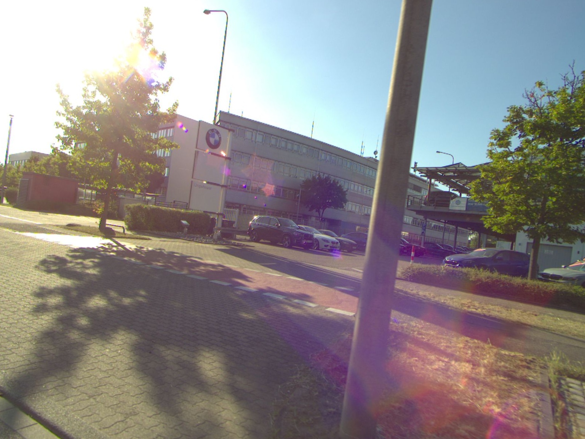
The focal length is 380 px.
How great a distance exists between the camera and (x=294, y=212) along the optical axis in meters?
60.7

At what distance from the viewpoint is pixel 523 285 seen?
11.3 metres

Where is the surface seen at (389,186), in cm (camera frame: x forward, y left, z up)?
(245, -63, 20)

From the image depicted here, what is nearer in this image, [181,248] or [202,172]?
[181,248]

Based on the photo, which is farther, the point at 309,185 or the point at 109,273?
the point at 309,185

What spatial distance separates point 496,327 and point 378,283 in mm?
5911

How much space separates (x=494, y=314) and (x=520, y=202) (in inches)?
179

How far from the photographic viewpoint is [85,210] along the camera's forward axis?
30.9 m

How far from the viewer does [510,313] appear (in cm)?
884

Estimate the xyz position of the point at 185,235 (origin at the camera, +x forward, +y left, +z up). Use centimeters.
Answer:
(1981, 570, -82)

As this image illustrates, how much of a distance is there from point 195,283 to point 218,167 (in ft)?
41.5

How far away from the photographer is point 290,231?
21.9 metres

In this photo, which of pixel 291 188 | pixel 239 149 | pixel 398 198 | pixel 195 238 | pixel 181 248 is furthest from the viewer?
pixel 291 188

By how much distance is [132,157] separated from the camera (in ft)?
47.9

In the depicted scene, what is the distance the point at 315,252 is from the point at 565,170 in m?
12.5

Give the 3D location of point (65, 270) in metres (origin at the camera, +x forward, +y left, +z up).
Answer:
(7.55, 4.63, -1.00)

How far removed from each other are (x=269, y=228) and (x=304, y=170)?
130ft

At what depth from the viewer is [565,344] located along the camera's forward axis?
6438 mm

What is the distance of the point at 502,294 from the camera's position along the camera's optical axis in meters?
11.4

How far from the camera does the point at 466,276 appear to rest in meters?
12.1

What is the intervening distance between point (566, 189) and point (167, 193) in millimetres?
65721

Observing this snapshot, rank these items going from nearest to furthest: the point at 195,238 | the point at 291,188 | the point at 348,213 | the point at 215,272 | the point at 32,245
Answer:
1. the point at 215,272
2. the point at 32,245
3. the point at 195,238
4. the point at 291,188
5. the point at 348,213

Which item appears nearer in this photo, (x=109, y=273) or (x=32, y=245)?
(x=109, y=273)
